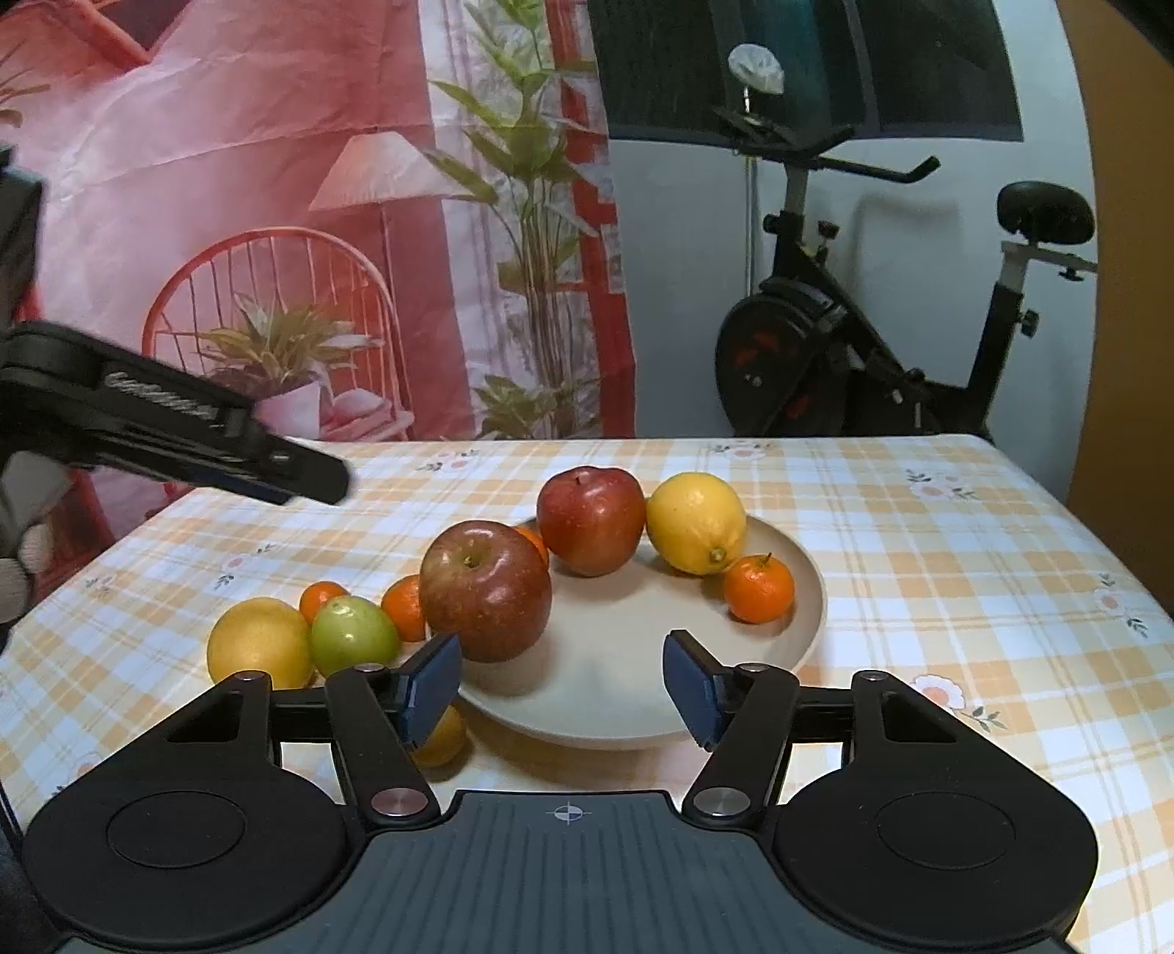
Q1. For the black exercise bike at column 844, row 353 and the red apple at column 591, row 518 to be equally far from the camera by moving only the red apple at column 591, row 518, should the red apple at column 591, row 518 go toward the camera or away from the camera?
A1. away from the camera

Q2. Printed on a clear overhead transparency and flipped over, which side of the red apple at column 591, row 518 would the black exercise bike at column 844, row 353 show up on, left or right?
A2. left

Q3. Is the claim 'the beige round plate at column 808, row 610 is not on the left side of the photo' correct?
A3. yes

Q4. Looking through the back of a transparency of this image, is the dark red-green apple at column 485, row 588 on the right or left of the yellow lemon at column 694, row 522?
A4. right

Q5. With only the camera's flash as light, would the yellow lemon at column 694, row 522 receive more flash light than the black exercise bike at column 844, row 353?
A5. yes

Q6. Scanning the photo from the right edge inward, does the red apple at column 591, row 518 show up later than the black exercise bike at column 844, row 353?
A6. yes

